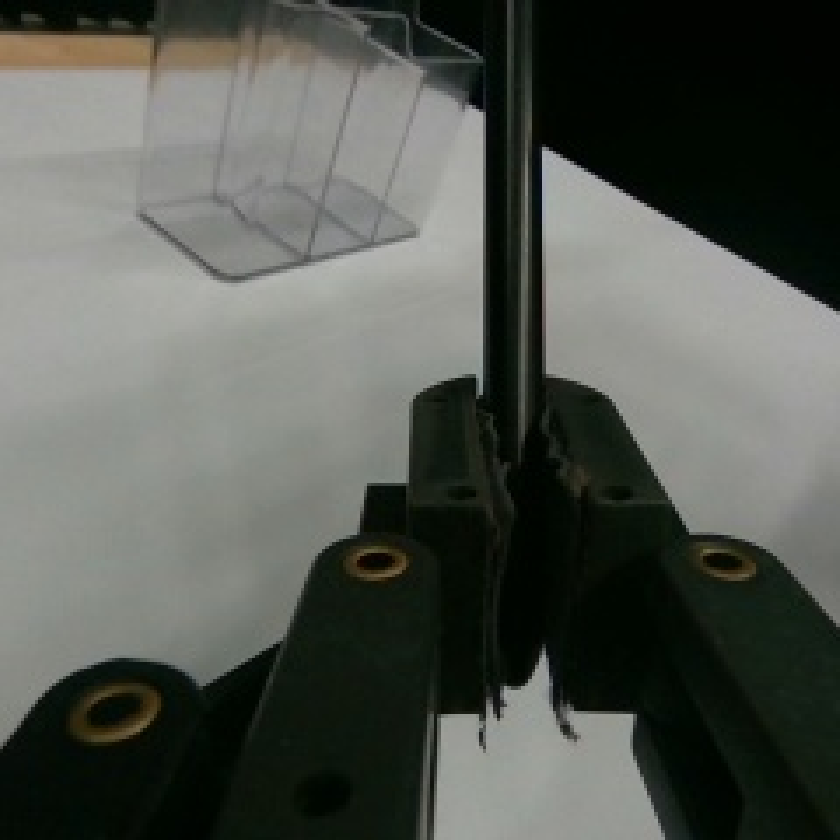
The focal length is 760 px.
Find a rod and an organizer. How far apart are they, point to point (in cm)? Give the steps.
Rod: pixel (512, 152), depth ≈ 8.4 cm
Organizer: pixel (306, 92), depth ≈ 26.4 cm
Difference across the image ≈ 10.0 cm
Depth difference = 26.4 - 8.4 = 18.0 cm
Distance = sqrt(difference across the image^2 + depth difference^2) = sqrt(10.0^2 + 18.0^2) = 20.6 cm
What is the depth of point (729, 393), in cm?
35.6
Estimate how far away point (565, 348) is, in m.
0.337
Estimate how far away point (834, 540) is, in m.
0.291
